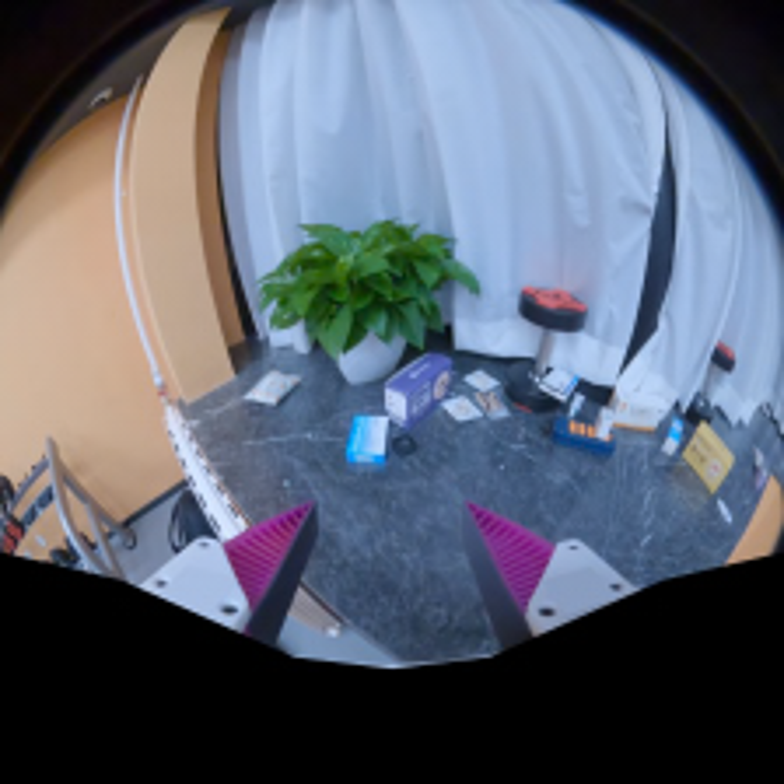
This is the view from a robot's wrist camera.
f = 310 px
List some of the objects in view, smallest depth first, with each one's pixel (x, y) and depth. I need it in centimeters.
- red and black stand: [554, 313], 54.4 cm
- black round object: [551, 309], 54.6 cm
- green potted plant: [362, 295], 55.6 cm
- blue battery box: [565, 432], 58.8 cm
- blue and white box: [369, 435], 61.5 cm
- black round object: [404, 442], 62.4 cm
- purple box: [425, 383], 64.8 cm
- black round object: [523, 390], 68.4 cm
- small plastic packet: [460, 407], 70.8 cm
- small plastic packet: [491, 404], 72.1 cm
- small plastic packet: [274, 386], 77.5 cm
- small plastic packet: [481, 379], 80.0 cm

